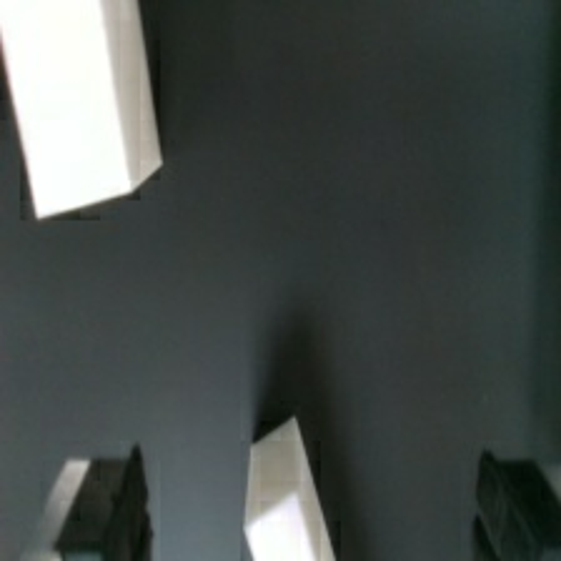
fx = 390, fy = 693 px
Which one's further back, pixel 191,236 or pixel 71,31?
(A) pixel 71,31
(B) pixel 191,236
(B) pixel 191,236
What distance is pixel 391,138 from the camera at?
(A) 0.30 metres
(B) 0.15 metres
(B) 0.15 metres
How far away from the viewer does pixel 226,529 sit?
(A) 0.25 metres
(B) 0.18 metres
(B) 0.18 metres
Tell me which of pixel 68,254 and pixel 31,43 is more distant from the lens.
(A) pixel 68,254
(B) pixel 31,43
(A) pixel 68,254
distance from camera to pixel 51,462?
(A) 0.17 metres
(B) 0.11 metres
(A) 0.17 metres
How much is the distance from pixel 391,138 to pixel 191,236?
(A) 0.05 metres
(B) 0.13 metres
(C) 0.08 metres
(C) 0.08 metres
